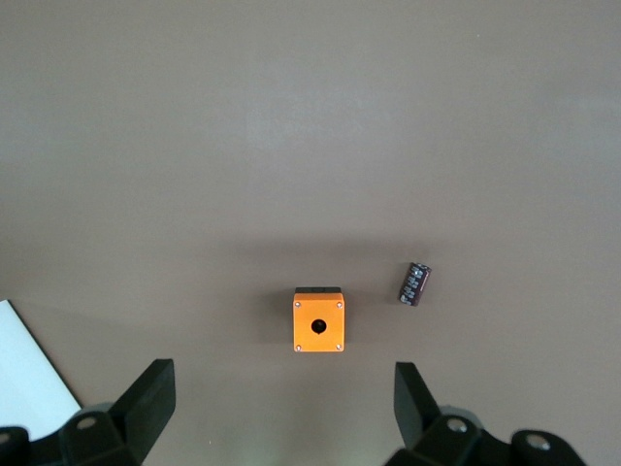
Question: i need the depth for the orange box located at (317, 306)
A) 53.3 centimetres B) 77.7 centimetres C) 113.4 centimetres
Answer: A)

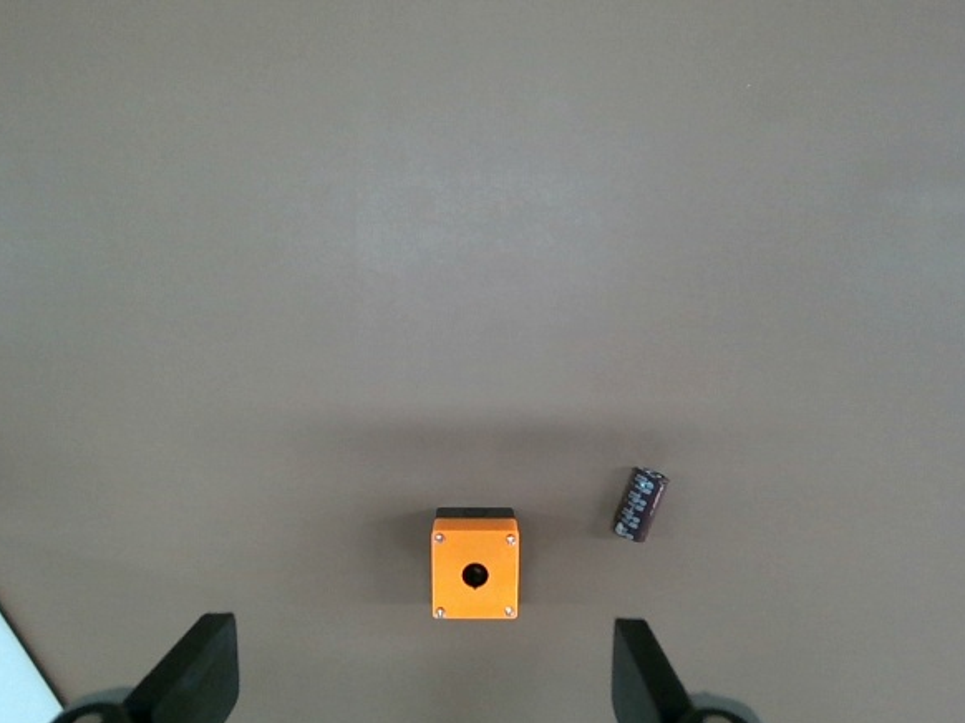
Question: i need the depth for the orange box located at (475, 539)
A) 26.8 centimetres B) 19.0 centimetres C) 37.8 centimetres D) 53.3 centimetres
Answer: D)

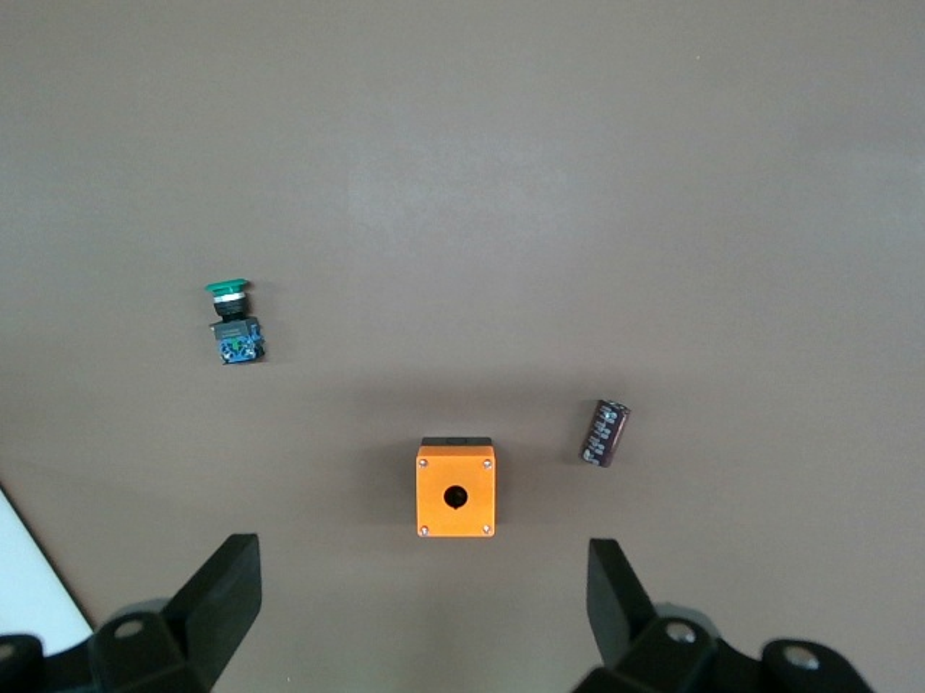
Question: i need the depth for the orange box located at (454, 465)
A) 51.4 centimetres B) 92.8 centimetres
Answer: A)

